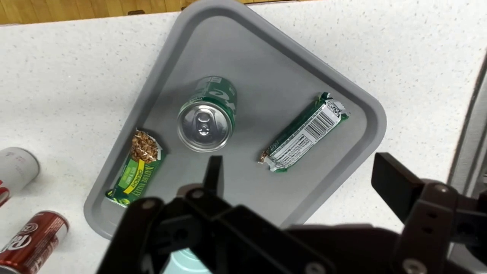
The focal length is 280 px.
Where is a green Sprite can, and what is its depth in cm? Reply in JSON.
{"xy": [207, 112], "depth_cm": 26.2}
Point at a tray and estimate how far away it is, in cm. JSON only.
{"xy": [223, 43], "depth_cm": 33.5}
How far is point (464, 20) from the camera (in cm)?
32.6
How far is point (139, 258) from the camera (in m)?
0.079
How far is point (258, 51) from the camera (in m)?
0.340
